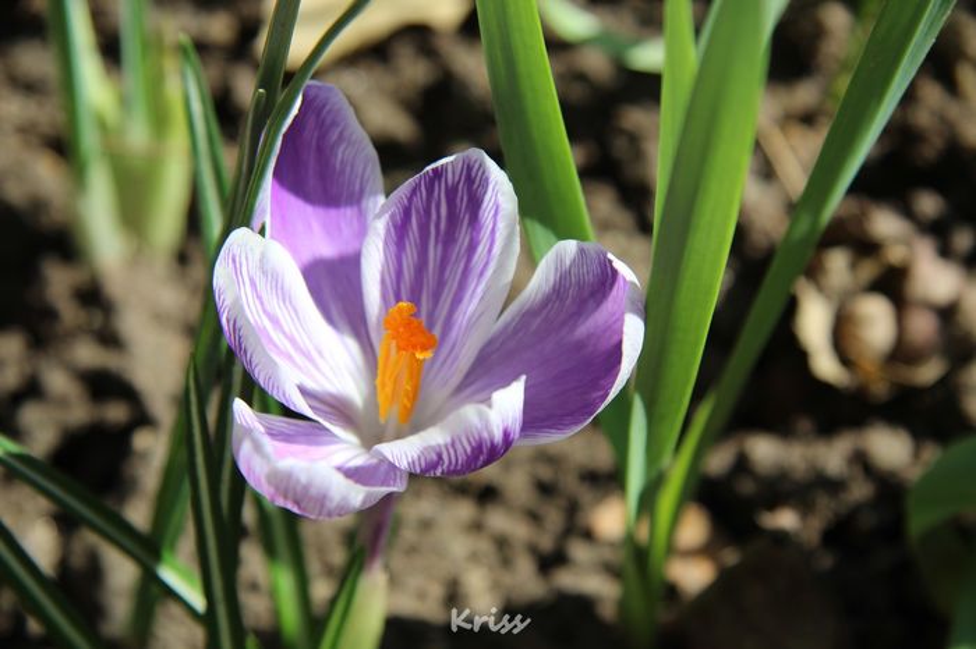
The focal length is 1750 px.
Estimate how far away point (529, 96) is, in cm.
25.3
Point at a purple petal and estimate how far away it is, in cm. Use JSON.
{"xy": [326, 202], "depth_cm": 26.0}
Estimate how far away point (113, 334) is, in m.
0.374
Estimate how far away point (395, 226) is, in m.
0.255
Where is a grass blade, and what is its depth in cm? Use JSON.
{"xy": [202, 151], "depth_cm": 28.6}
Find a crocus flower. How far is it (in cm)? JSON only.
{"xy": [406, 322], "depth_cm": 25.4}
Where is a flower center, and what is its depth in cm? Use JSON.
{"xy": [402, 361], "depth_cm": 25.6}
